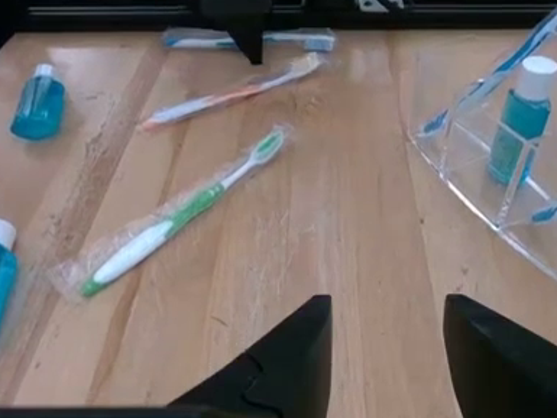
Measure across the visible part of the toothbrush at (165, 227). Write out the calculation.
Real size ≈ 18.4 cm
Edges: (82, 292), (284, 135)
Size in pixels = sqrt((284 - 82)^2 + (292 - 135)^2) = 256 px
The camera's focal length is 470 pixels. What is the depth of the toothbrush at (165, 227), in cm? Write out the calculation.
Distance from the camera = focal length * real size / size in pixels = 470 * 18.4 / 256 = 33.8 cm
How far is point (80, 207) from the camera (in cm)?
34.2
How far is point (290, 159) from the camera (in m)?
0.381
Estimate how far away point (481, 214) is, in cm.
34.1
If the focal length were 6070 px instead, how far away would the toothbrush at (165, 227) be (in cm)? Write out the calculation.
Distance from the camera = focal length * real size / size in pixels = 6070 * 18.4 / 256 = 436.3 cm
